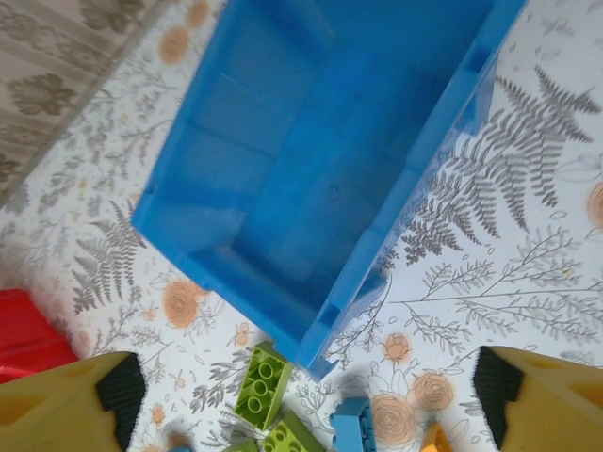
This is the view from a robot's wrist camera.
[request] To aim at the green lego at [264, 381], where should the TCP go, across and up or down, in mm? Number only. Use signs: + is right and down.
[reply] -33, 173
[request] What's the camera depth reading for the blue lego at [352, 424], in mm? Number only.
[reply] 259
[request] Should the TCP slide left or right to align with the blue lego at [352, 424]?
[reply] right
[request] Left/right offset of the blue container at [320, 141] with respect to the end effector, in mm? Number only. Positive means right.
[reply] 14
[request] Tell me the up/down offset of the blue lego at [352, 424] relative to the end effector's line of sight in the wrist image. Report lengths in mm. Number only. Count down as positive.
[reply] 166
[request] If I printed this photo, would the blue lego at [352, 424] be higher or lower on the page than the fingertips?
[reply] lower
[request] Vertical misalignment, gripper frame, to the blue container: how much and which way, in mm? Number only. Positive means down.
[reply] -5
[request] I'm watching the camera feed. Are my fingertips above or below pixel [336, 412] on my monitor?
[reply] above
